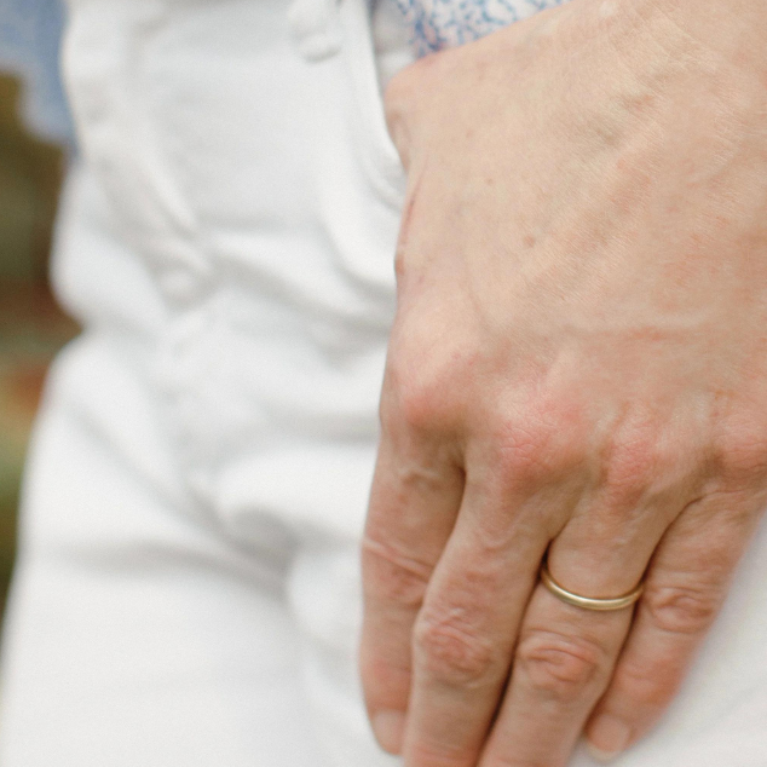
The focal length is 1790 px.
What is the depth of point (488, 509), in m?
0.334
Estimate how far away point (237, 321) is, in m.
0.406
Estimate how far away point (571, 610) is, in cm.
34.3
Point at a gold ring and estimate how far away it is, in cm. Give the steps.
Position in the image: (589, 599)
Edge pixels: (541, 580), (633, 604)
Apparent size = sqrt((633 - 541)**2 + (604 - 580)**2) = 95 px
Physical size ~ 1.8 cm
Depth = focal length * physical size / apparent size = 1790 * 1.8 / 95 = 33.9 cm
